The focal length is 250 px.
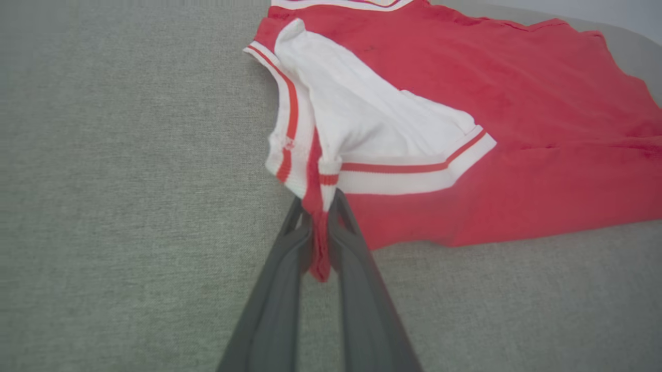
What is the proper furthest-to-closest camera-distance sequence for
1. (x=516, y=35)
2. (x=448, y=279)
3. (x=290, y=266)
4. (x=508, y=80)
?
(x=516, y=35)
(x=508, y=80)
(x=448, y=279)
(x=290, y=266)

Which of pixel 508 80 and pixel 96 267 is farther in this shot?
pixel 508 80

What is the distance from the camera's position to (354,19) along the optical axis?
0.811ft

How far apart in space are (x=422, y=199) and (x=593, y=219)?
146 millimetres

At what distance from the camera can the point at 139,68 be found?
0.192 metres

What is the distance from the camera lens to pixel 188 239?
14.1 centimetres

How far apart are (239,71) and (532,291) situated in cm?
25.9

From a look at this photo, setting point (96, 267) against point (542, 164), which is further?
point (542, 164)

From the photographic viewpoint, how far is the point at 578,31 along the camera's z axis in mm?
322

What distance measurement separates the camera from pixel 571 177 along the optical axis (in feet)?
0.621

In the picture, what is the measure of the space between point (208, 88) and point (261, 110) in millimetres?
46

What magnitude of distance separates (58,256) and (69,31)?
8.12 inches

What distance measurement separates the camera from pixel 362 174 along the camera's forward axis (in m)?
0.139

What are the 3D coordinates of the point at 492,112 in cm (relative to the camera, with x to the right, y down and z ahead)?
(13.7, -5.4, 21.3)

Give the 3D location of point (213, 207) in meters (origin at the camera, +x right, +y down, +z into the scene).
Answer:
(-0.070, 0.018, 0.150)

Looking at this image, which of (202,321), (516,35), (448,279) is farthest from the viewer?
(516,35)

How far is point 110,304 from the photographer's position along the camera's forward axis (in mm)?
123

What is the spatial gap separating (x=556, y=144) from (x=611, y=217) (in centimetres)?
6.7

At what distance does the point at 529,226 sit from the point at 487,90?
0.123m

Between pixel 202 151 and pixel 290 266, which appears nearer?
pixel 290 266

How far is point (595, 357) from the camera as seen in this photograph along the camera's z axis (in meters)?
0.148

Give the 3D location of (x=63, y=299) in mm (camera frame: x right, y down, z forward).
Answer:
(-136, 63, 120)

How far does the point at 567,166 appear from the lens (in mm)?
192
